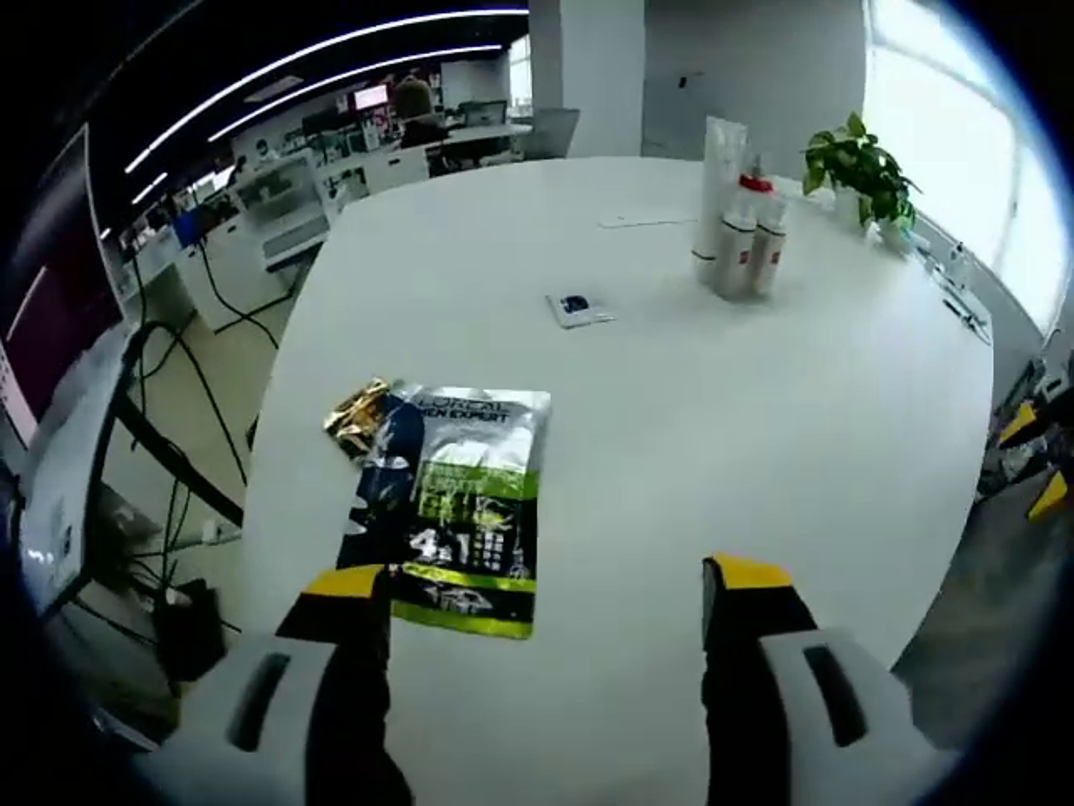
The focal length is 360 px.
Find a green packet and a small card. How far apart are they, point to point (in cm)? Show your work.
Green packet: pixel (445, 496), depth ~ 19.5 cm
Small card: pixel (573, 309), depth ~ 31.3 cm
Gap across the image ~ 16.2 cm
Depth gap = 31.3 - 19.5 = 11.8 cm
Distance = sqrt(gap across the image**2 + depth gap**2) = sqrt(16.2**2 + 11.8**2) = 20.0 cm
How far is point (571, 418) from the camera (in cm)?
23.3
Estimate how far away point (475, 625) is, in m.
0.15
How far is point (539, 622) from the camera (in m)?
0.15
